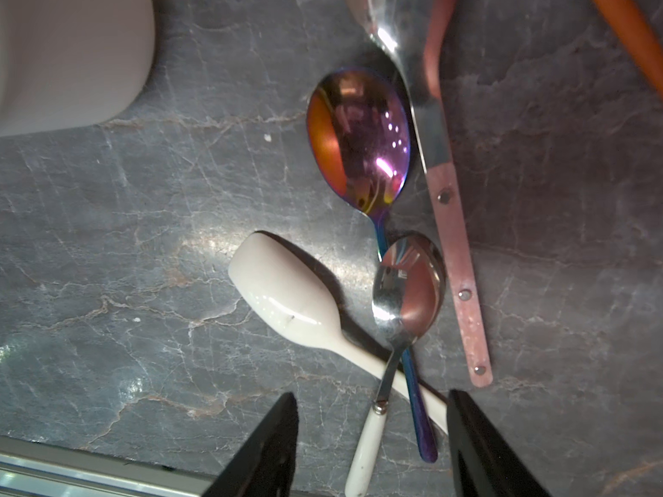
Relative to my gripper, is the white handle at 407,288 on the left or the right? To line up with the white handle at 407,288, the gripper must shift right.
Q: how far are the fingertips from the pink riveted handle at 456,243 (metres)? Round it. The straight-line distance between the gripper tips and the pink riveted handle at 456,243 is 0.07 metres.
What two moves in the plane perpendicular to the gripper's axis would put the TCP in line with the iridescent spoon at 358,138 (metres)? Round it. The sideways and vertical offset from the gripper's axis to the iridescent spoon at 358,138 is 0.01 metres to the left and 0.07 metres up.
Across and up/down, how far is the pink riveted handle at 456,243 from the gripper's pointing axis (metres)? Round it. To line the gripper up with the pink riveted handle at 456,243 in its own frame, it should move 0.04 metres to the right and 0.03 metres up.
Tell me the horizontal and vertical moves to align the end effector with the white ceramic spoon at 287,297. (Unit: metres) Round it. The gripper is lined up with the white ceramic spoon at 287,297 once it moves 0.04 metres to the left and 0.01 metres up.
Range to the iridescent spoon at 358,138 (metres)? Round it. The image puts the iridescent spoon at 358,138 at a depth of 0.10 metres.
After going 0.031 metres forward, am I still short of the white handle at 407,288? Yes
